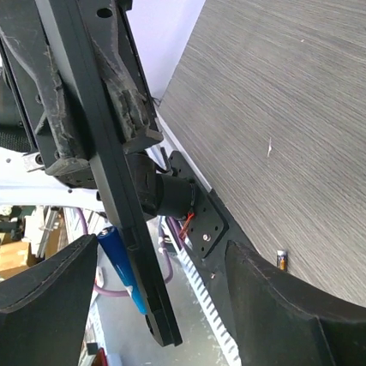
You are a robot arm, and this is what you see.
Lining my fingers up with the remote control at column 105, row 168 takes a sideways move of 1.8 centimeters to the left.
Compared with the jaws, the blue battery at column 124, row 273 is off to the left.
